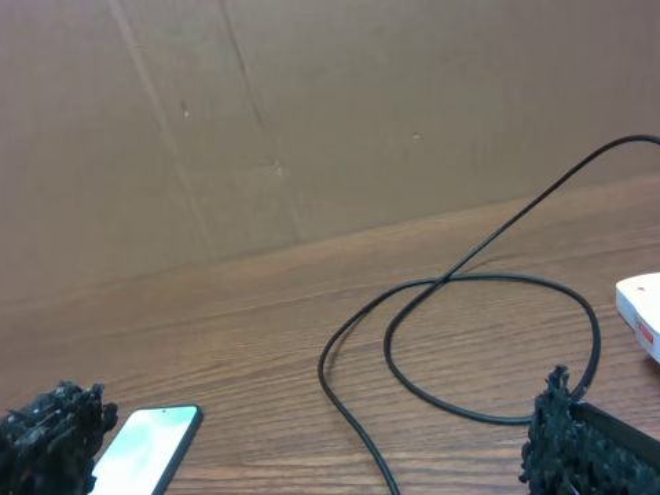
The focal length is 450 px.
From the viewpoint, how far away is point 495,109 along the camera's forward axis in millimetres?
550

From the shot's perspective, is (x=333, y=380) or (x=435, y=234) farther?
(x=435, y=234)

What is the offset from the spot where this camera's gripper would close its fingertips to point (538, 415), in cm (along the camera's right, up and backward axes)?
(4.7, -0.1, -0.1)

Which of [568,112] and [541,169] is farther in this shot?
[541,169]

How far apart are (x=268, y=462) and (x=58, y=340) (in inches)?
17.24

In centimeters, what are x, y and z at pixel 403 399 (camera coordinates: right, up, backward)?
(5.6, -11.6, -34.3)

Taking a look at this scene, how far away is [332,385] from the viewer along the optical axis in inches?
14.90

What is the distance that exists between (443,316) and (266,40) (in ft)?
1.302

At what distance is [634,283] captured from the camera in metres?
0.347

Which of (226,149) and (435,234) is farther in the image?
(226,149)

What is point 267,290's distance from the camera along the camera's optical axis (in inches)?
22.14

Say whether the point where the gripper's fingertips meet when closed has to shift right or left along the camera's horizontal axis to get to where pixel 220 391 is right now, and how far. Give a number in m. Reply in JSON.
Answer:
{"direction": "left", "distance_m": 0.099}

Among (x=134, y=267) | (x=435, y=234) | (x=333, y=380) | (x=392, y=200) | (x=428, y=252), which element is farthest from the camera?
(x=134, y=267)

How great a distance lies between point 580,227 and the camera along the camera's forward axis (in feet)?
1.599

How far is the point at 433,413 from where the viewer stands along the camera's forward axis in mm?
323

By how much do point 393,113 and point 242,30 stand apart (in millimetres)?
216

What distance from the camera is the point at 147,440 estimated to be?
36.7 centimetres

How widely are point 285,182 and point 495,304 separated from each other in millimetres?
340

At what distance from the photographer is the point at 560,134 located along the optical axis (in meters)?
0.552

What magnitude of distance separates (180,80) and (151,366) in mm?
369

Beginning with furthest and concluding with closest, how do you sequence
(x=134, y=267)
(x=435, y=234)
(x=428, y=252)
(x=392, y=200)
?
(x=134, y=267) → (x=392, y=200) → (x=435, y=234) → (x=428, y=252)

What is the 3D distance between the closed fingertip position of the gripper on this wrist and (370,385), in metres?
0.285

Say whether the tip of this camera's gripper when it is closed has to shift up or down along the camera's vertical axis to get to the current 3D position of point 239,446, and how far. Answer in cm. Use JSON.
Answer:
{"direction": "down", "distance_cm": 12.0}

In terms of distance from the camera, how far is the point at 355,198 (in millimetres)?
627

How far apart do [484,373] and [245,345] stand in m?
0.242

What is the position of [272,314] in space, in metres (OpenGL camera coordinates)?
(-0.065, -0.076, -0.510)

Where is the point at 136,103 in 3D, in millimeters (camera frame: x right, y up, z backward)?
(-268, 199, -609)
